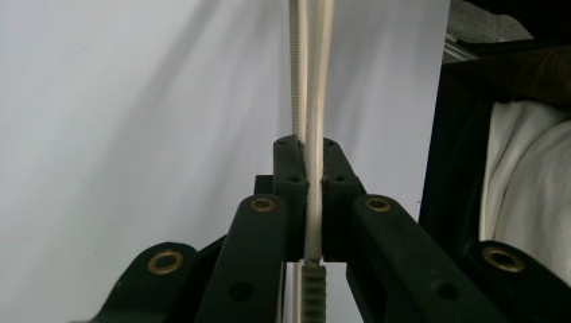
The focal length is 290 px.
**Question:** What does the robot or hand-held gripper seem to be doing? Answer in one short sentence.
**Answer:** It seems to be gripping a long, pale strip between its fingers.

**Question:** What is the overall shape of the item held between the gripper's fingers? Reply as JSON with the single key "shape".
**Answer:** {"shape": "long and thin"}

**Question:** Find the distance between pixel column 20, row 245 and the smooth cream strip at pixel column 313, row 202. Answer in a sentence.
**Answer:** The Euclidean distance from pixel column 20, row 245 to the smooth cream strip at pixel column 313, row 202 measures 0.14 metres.

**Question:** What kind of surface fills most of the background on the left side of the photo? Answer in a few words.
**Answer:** A plain, pale white surface

**Question:** Compute the depth of pixel column 20, row 245 in camera coordinates. Answer in a sentence.
**Answer:** The camera sees pixel column 20, row 245 at a depth of 0.13 metres.

